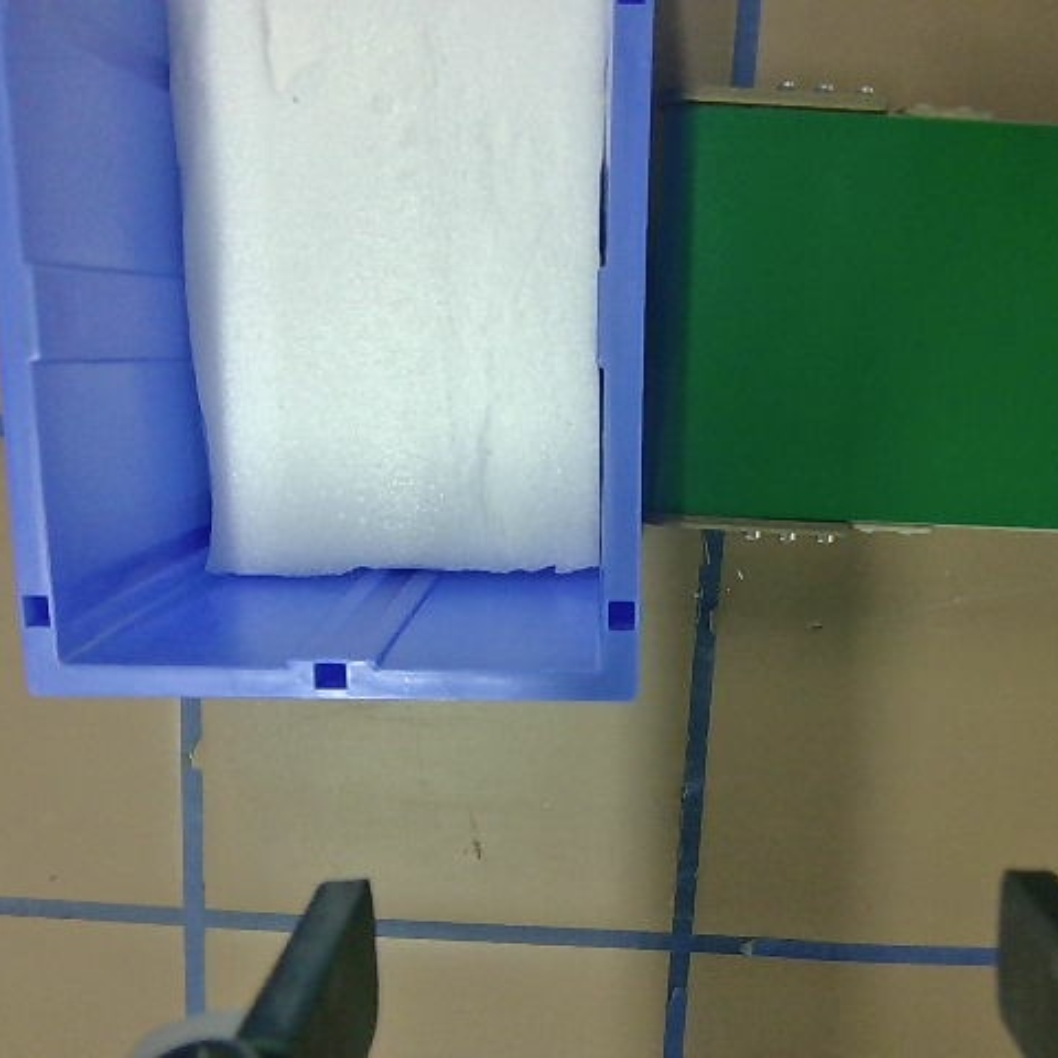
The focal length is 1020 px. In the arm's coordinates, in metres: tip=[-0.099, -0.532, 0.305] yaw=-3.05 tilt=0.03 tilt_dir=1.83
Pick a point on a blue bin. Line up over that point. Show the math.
Blue bin: pixel (124, 616)
Going straight down, the gripper lands at: (637, 630)
Error right in the picture ≈ -0.186 m
Error up in the picture ≈ 0.001 m
Picture right, in the arm's axes = (cos(yaw), sin(yaw)) = (cos(-3.05), sin(-3.05)) = (-0.996, -0.091)
Picture up, in the arm's axes = (-sin(yaw), cos(yaw)) = (0.091, -0.996)
Move = error right · picture right + error up · picture up = -0.186 · (-0.996, -0.091) + 0.001 · (0.091, -0.996) = (0.185, 0.016) m
Goal = tip + move = (-0.099, -0.532) + (0.185, 0.016) = (0.086, -0.516) m
Length of the move = √(0.185² + 0.016²) = 0.186 m
Lined up to begin with (within 0.02 m)? 0.186 ≥ 0.02, so no
